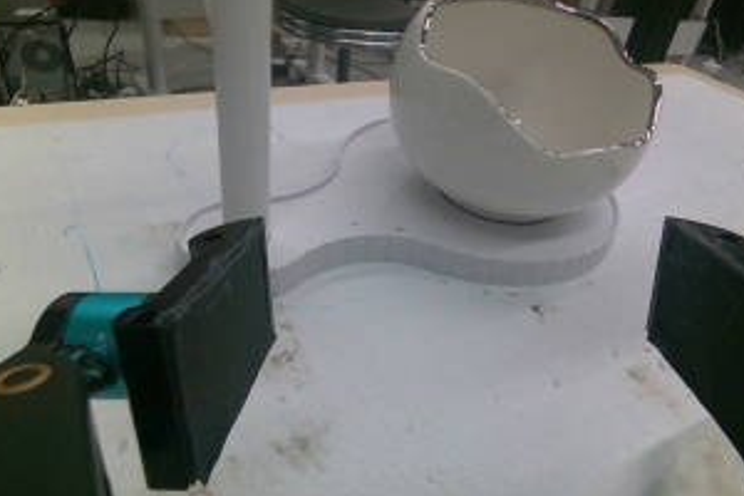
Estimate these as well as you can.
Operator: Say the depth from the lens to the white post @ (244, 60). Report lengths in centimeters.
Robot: 18.8
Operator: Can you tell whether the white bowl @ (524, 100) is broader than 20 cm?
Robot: nope
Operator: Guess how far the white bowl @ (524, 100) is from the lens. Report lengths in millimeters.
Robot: 325
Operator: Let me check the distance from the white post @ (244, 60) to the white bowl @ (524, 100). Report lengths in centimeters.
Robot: 18.8
